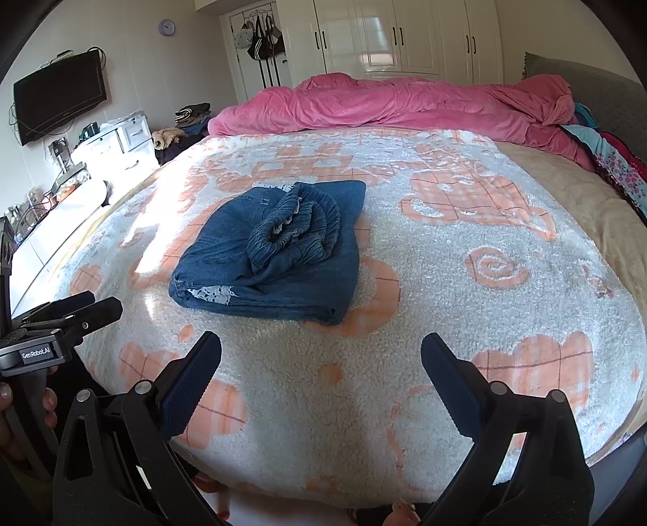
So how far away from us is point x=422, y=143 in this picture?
53.0cm
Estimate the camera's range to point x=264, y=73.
259.3cm
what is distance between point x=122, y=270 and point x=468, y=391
44.2cm
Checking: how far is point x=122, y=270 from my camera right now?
30.5cm
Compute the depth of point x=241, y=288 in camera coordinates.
21.5cm
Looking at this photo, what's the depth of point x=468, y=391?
6.3cm
